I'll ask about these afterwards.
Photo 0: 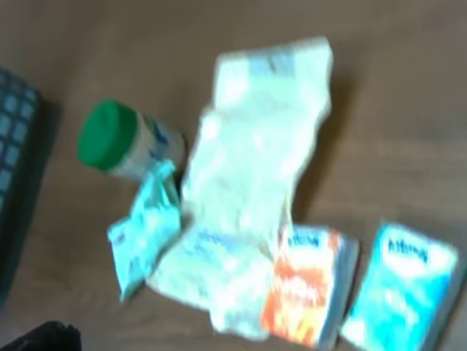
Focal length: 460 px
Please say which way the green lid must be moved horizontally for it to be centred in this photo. Right
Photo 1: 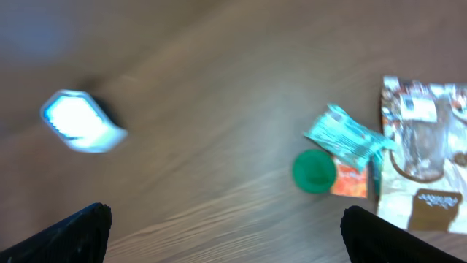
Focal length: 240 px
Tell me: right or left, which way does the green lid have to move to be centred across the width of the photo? Left
